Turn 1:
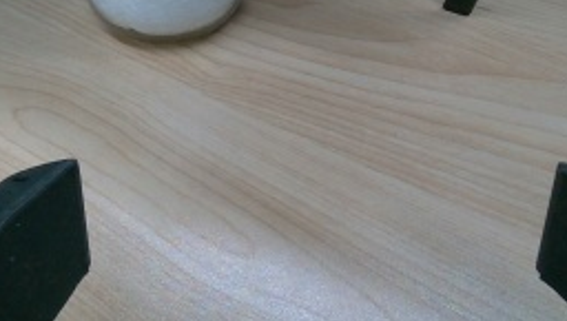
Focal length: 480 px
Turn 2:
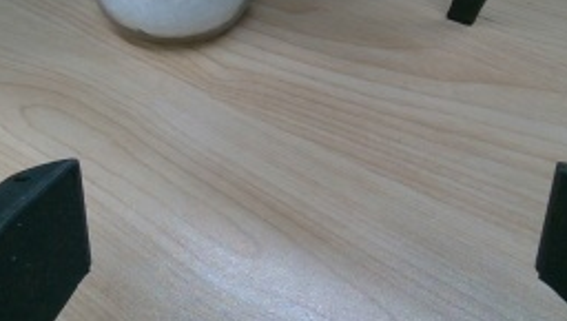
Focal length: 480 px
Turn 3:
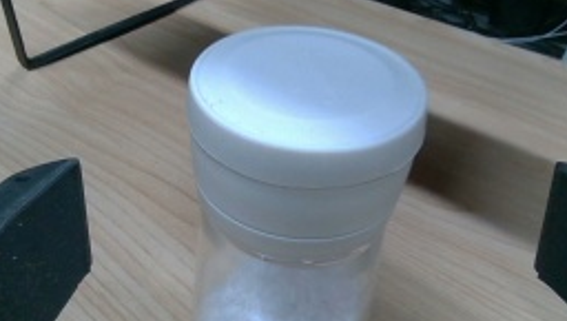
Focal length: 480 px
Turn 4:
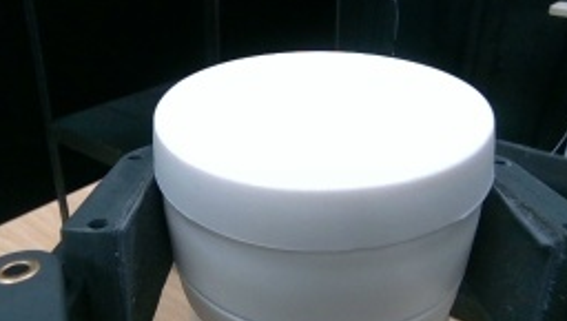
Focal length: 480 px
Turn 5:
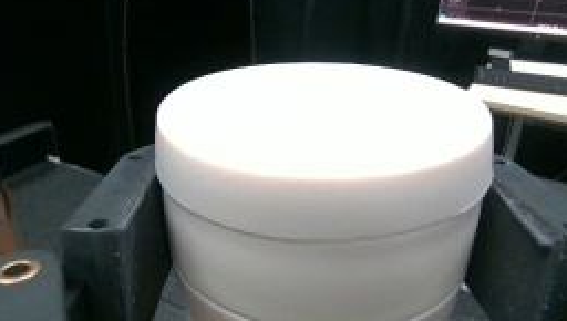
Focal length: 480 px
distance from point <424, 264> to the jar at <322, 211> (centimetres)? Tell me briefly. Close to 1.9 cm.
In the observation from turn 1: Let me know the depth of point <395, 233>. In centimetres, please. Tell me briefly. I'd say 13.2 cm.
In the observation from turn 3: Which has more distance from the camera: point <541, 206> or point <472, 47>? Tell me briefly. Point <472, 47> is the farther one.
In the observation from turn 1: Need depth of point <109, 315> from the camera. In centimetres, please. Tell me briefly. About 11.1 cm from the camera.
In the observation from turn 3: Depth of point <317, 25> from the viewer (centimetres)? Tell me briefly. Somewhere near 38.0 cm.
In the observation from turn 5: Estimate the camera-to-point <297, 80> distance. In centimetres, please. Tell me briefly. Estimated at 9.3 cm.
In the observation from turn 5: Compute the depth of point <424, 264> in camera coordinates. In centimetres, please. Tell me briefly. Roughly 7.0 cm.
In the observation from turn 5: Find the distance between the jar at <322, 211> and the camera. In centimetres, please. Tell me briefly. 6.3 cm from the camera.
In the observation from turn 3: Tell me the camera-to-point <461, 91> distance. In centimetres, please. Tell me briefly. About 31.9 cm.
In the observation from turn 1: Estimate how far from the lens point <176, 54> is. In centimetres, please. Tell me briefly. About 17.7 cm from the camera.
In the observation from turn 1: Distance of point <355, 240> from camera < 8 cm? no
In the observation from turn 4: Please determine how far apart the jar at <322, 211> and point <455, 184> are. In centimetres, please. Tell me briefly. Approximately 1.9 cm.
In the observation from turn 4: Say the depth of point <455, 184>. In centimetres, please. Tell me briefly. Point <455, 184> sits about 6.6 cm away.
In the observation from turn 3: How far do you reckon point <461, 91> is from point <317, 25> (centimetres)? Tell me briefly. I'd say 12.5 cm.
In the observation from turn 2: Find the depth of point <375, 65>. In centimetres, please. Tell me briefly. The camera is 18.5 cm from point <375, 65>.
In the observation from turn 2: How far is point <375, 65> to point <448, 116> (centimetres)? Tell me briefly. It's about 3.5 cm.
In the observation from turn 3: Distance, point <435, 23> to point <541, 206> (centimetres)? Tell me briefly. Roughly 20.7 cm in a straight line.
